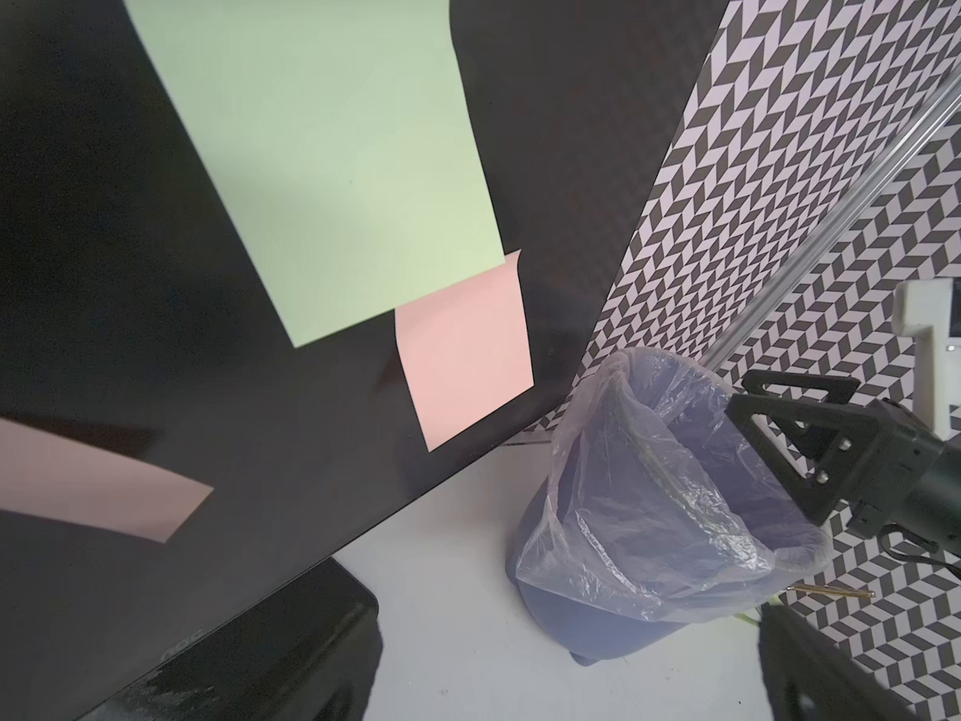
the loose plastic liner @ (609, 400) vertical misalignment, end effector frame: down: 77 mm
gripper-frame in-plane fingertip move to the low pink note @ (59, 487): left: 119 mm and up: 20 mm
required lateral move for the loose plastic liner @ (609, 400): right
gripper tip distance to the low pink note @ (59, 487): 121 mm
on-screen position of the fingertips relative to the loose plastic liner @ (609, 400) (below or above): below
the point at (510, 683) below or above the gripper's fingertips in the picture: below
